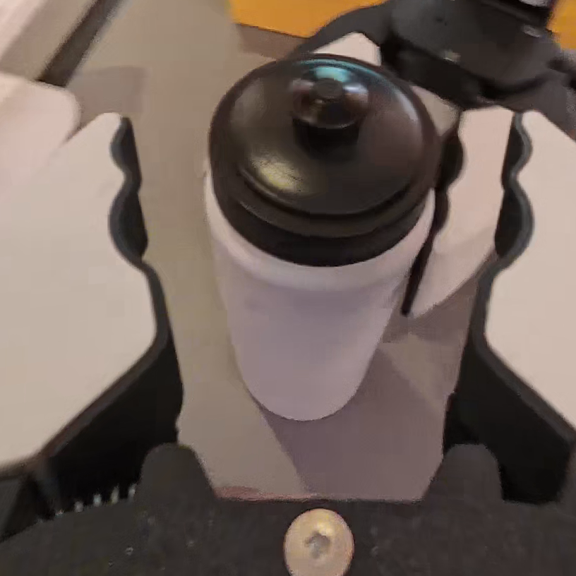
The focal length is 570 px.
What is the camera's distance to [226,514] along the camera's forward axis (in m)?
0.06

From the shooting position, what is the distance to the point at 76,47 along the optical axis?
425 mm

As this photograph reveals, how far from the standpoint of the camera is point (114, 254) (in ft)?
0.29

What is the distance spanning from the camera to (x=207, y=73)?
0.42 meters
